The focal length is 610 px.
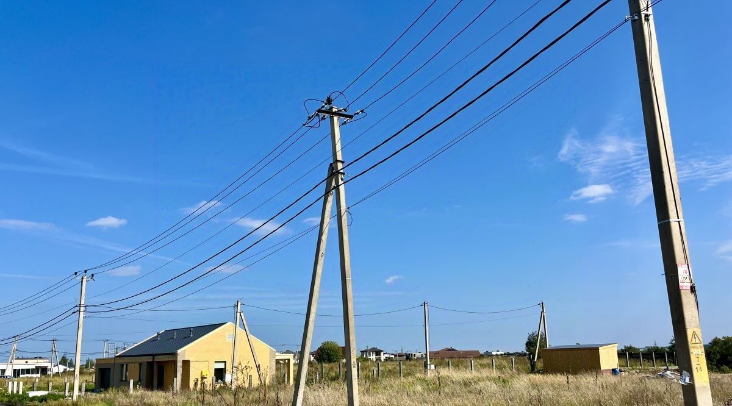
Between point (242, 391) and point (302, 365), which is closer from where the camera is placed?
point (302, 365)

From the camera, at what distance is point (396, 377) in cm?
3177

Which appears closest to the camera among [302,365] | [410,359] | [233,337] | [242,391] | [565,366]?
[302,365]

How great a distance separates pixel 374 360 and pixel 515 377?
4569 cm

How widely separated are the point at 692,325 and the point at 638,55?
3150mm

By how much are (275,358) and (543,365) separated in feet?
81.4

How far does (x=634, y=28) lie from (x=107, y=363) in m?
55.5

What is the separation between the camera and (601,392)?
15.7 metres

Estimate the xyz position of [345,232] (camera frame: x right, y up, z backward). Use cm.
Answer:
(-50, -73, -1509)

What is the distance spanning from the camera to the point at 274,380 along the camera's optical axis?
36.2 meters

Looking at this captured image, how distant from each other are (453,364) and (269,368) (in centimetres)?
1485

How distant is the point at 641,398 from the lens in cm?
1429

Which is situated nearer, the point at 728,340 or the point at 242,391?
the point at 242,391

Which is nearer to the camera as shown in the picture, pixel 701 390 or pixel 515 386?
pixel 701 390

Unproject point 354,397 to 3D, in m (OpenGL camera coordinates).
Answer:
(-0.25, -4.37, -13.70)

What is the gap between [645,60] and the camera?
280 inches

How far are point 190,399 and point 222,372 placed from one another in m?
21.1

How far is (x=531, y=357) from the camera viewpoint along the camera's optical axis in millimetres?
38312

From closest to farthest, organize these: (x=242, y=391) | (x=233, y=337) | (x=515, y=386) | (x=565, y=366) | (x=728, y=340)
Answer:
(x=515, y=386)
(x=242, y=391)
(x=565, y=366)
(x=728, y=340)
(x=233, y=337)

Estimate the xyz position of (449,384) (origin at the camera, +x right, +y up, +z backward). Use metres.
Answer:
(3.26, -7.08, -23.77)

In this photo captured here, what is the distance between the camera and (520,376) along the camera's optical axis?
28031 millimetres

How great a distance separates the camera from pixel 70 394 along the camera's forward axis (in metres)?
40.3

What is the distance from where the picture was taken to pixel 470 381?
25.0 metres
